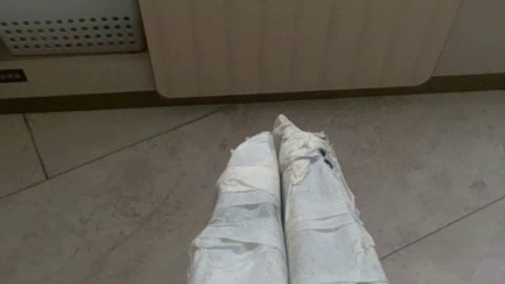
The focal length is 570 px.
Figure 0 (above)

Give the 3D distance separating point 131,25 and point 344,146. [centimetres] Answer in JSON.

{"result_cm": 37.2}

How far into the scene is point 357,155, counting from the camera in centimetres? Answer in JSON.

{"result_cm": 87.0}

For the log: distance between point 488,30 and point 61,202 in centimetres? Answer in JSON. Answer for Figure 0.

{"result_cm": 65.9}

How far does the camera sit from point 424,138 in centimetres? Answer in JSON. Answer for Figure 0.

{"result_cm": 88.7}

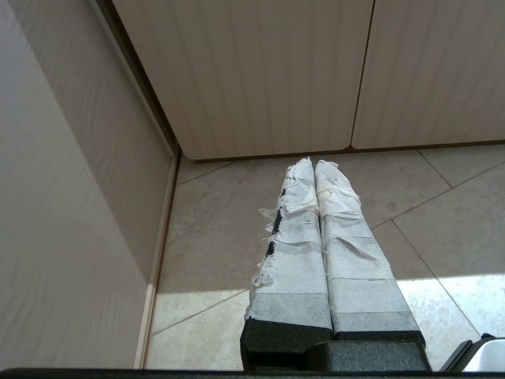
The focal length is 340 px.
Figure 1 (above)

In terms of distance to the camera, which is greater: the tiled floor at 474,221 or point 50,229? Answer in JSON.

{"result": "tiled floor at 474,221"}

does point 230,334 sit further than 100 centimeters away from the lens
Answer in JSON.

{"result": false}

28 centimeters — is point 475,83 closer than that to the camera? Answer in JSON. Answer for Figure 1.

{"result": false}

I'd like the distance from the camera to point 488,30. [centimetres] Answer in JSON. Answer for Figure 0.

{"result_cm": 81.6}

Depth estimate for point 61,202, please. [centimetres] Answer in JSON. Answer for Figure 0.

{"result_cm": 82.2}

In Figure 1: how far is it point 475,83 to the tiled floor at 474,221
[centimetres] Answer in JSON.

{"result_cm": 31.4}

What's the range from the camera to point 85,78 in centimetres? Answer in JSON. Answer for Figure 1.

{"result_cm": 55.4}

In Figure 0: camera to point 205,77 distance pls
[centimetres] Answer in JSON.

{"result_cm": 84.3}

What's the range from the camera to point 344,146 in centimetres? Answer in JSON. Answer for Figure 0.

{"result_cm": 88.9}

